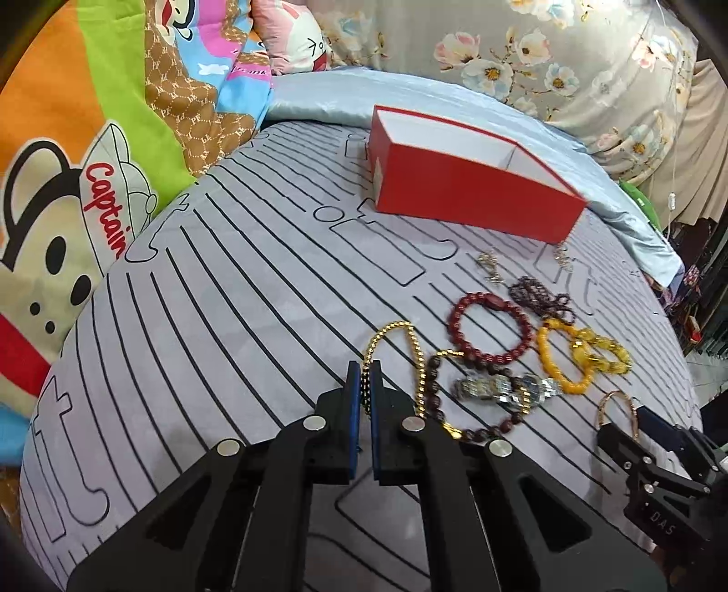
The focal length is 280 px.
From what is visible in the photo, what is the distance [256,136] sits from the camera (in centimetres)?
34.5

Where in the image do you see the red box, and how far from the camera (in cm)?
(473,196), 22.9 cm

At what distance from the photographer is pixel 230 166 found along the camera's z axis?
0.862ft

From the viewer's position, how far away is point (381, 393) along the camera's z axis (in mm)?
91

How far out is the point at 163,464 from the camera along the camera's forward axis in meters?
0.087

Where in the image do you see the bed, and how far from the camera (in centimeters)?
(228, 319), 14.6 centimeters

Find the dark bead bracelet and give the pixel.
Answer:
[432,387]

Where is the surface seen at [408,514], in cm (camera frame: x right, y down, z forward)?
(2.0, 9.7, 9.5)

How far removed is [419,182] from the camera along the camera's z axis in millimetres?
224

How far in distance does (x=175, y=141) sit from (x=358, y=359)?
0.335m

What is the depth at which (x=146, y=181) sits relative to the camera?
17.6 cm

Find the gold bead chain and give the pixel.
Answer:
(395, 346)

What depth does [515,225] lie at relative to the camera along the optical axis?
0.250 m

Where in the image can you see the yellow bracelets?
[578, 360]

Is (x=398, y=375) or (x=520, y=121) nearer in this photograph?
(x=398, y=375)

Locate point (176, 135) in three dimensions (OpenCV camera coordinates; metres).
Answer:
(-0.240, -0.204, 0.254)

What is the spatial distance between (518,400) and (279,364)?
0.434 ft

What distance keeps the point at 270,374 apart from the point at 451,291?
0.130 meters

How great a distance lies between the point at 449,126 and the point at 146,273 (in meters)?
0.399

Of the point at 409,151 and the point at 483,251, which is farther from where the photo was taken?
the point at 483,251

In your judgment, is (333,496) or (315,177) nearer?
(333,496)

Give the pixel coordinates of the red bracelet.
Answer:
(489, 326)

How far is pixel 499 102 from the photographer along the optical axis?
885 mm
